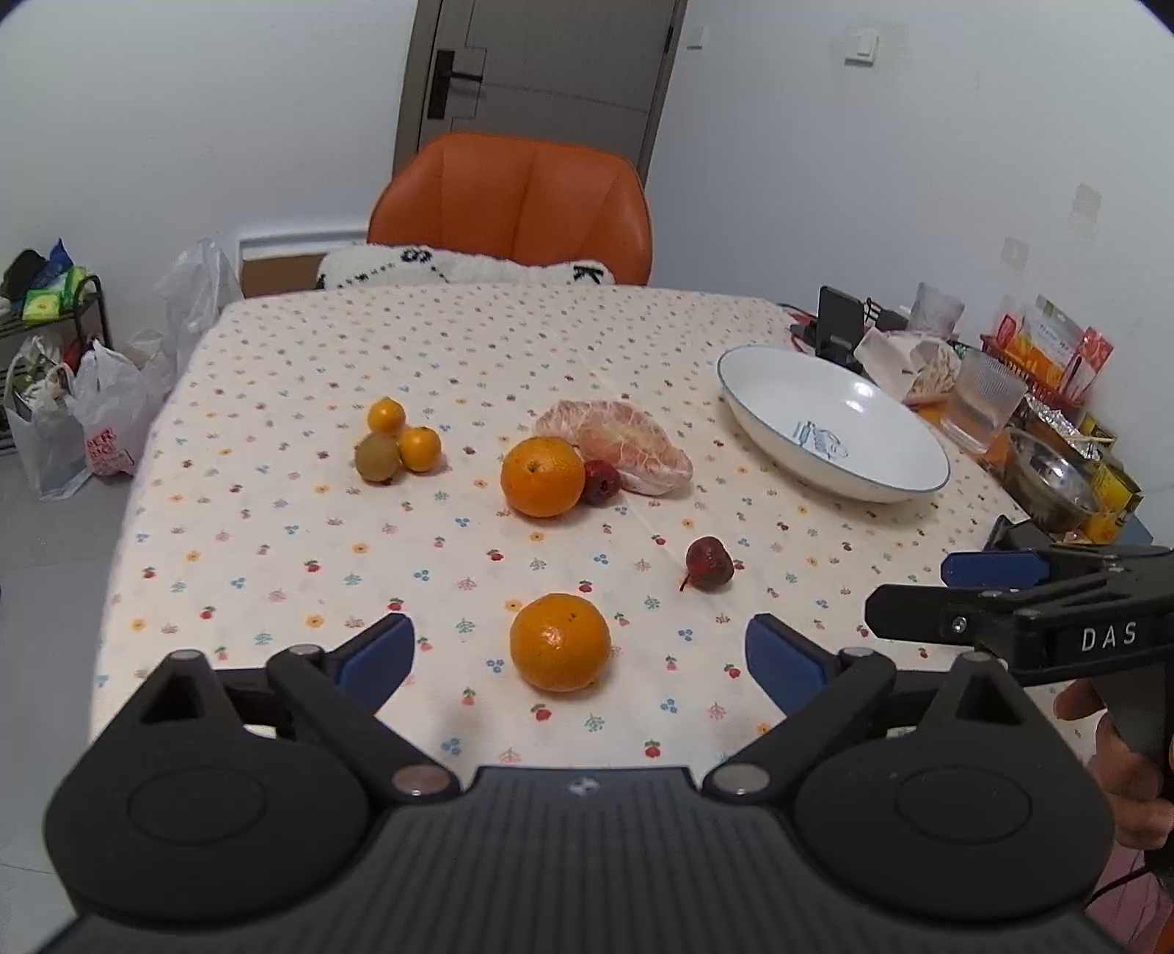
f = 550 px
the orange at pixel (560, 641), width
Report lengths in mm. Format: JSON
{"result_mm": 39}
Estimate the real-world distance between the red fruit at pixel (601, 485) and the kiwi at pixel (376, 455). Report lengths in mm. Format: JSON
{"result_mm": 125}
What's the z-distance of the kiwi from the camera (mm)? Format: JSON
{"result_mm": 280}
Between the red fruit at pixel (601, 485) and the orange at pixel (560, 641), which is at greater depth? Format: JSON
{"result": "red fruit"}
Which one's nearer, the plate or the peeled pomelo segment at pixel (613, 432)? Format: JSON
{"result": "peeled pomelo segment"}
